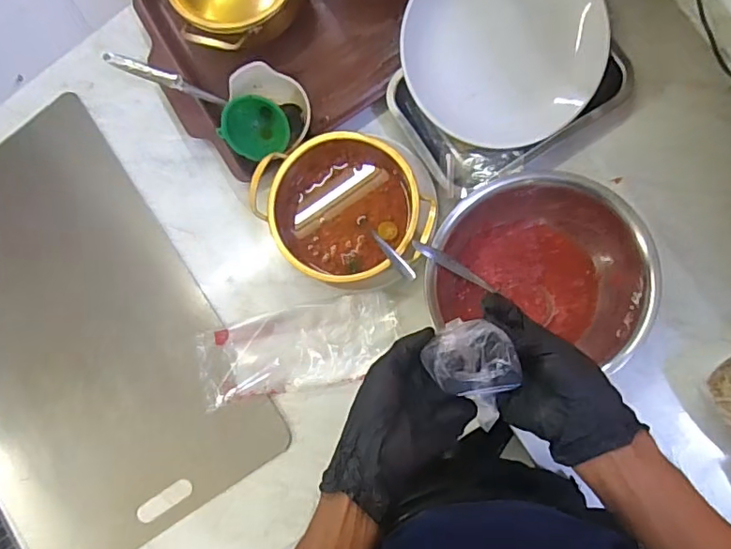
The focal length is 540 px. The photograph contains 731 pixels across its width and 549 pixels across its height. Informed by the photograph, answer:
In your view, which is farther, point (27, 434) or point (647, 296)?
point (27, 434)

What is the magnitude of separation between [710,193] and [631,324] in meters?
0.194

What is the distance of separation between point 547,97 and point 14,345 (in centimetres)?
77.4

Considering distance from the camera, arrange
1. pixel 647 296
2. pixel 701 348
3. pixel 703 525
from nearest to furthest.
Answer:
pixel 703 525 → pixel 647 296 → pixel 701 348

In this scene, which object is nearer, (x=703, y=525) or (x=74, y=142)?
(x=703, y=525)

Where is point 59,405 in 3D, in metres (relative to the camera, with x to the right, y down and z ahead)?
(-0.423, 0.183, 0.723)

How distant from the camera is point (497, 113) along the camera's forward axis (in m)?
0.670

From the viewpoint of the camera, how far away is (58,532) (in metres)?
0.698

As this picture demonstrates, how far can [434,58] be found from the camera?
26.29 inches

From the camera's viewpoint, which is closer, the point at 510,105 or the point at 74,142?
the point at 510,105

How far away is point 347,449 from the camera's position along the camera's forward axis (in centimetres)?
40.9

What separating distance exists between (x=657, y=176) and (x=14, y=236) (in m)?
0.851

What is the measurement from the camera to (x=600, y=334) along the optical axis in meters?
0.622

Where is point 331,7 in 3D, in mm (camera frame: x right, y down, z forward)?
(-46, -351, 752)

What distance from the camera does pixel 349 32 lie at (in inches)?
29.29

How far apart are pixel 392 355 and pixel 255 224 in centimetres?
36.3

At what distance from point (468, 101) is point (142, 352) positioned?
0.523 meters

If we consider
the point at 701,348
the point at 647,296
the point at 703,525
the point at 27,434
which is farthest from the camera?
the point at 27,434

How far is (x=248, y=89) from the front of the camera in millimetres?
704

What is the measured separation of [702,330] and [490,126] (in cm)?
34.9

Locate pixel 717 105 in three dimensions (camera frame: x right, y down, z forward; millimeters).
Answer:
(406, -192, 650)

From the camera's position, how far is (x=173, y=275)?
709 mm

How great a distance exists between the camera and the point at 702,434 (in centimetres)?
61.4
